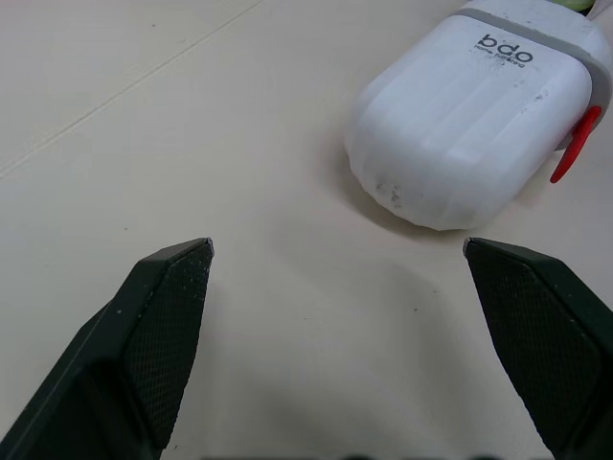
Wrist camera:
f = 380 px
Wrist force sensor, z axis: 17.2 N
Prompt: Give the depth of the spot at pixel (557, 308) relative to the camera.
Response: Approx. 65 mm

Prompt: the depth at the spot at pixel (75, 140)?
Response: Approx. 147 mm

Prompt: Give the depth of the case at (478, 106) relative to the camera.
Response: Approx. 112 mm

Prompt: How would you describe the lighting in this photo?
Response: The lighting is soft and fairly even, with only faint shadows on the pale surface.

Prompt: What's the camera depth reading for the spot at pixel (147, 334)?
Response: Approx. 64 mm

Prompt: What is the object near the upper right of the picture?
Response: It is a white, rounded plastic case with a ribbed end, a grey band and a red tab.

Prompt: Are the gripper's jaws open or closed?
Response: Open

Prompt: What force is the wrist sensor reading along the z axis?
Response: 17.2 N

